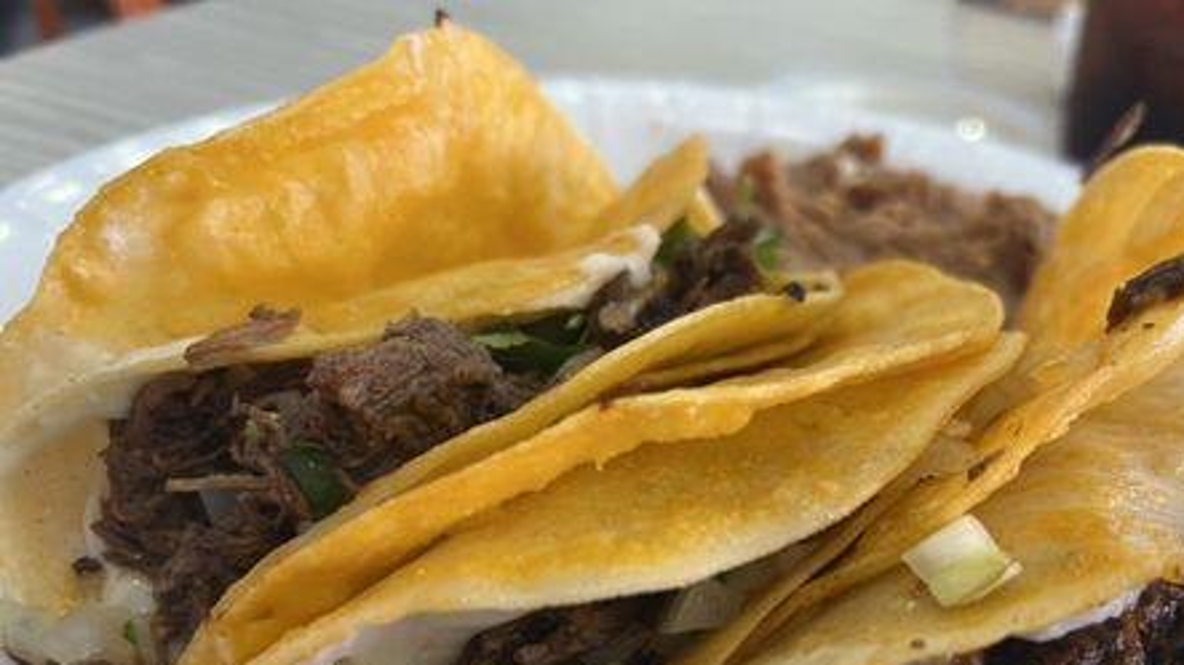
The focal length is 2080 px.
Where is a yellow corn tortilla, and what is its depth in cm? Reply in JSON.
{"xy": [589, 564], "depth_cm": 27.8}
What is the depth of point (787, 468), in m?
0.298
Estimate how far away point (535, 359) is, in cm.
33.1
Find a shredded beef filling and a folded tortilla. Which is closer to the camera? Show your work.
Shredded beef filling: at (335, 444), depth ≈ 31.0 cm
Folded tortilla: at (533, 594), depth ≈ 27.6 cm
Comparison: 27.6 < 31.0
Closer: folded tortilla
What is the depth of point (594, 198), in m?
0.392
